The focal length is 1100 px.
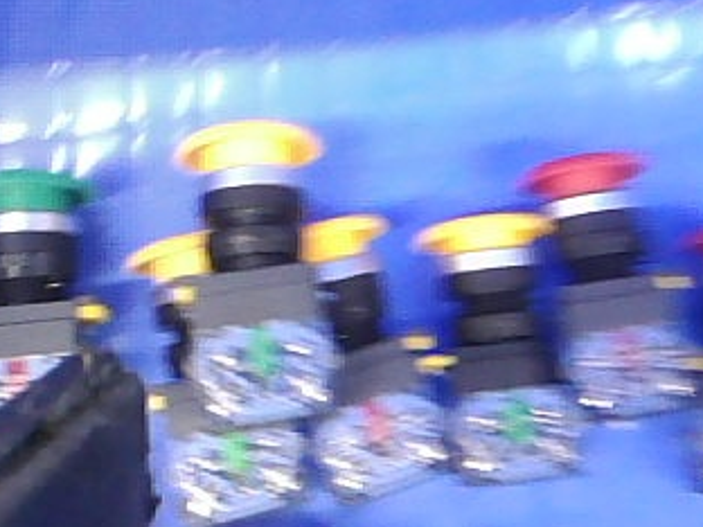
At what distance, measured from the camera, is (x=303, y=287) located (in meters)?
0.29

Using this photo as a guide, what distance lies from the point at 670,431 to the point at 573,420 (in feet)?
0.14

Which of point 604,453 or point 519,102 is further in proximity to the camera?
point 519,102

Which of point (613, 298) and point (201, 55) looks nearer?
point (613, 298)

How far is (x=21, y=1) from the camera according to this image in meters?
0.37

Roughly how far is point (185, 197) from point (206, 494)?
3.75 inches

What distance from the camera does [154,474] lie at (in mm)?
330

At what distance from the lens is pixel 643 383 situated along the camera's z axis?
0.31m

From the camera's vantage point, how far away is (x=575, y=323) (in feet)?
1.03

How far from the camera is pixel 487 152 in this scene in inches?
13.97

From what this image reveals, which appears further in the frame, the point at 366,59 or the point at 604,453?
the point at 366,59

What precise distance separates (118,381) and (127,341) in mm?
238

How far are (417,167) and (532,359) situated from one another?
0.08 metres

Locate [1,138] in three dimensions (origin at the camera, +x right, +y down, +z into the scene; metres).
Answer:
(-0.109, -0.040, 0.357)

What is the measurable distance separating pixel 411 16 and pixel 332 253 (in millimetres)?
97

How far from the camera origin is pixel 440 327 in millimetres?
341

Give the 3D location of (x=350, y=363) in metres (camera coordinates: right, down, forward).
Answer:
(0.000, 0.028, 0.313)

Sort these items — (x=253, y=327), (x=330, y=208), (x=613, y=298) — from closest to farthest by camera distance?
(x=253, y=327) → (x=613, y=298) → (x=330, y=208)

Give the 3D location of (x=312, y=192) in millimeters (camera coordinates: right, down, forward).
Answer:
(-13, -23, 352)

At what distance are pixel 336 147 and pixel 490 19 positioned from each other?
69 mm

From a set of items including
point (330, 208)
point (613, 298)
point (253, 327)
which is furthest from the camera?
point (330, 208)

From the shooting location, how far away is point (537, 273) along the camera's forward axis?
325mm

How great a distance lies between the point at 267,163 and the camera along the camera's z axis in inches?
11.69
